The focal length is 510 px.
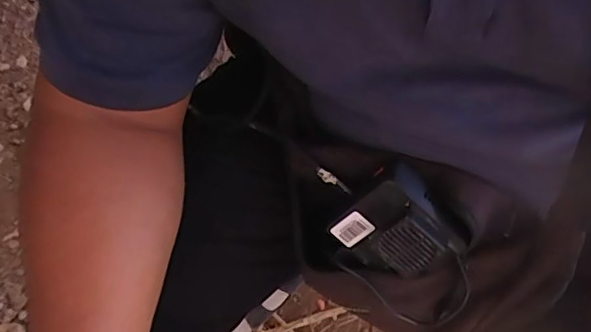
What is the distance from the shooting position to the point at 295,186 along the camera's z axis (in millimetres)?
412

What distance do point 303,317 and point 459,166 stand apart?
0.494 m

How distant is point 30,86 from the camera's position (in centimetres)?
89.4

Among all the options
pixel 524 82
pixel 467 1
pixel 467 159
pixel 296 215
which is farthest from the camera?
pixel 296 215

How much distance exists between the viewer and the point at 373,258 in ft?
1.270

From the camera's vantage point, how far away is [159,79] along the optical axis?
0.342 metres

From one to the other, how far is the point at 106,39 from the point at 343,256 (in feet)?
0.754

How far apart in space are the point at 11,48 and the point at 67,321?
2.524 ft

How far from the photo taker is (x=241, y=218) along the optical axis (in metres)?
0.425

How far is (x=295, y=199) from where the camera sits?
414mm

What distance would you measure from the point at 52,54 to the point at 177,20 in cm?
8.6

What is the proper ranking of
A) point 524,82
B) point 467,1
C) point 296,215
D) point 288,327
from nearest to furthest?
1. point 467,1
2. point 524,82
3. point 296,215
4. point 288,327

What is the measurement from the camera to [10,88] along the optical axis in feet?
2.936

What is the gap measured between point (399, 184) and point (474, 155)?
5.4cm

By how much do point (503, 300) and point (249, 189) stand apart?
21.2 centimetres

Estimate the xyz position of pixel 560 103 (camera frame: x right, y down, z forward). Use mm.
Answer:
(151, -35, 291)

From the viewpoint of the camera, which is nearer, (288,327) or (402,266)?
(402,266)

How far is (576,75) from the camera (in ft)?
0.891

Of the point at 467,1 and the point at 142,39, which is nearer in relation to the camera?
the point at 467,1

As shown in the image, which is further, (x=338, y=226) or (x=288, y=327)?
(x=288, y=327)

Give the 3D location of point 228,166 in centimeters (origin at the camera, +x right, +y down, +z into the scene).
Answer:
(-5.5, 0.1, 41.7)

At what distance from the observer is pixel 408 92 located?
0.334 m

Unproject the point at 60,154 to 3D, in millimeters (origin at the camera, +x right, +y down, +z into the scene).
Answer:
(-155, -8, 338)
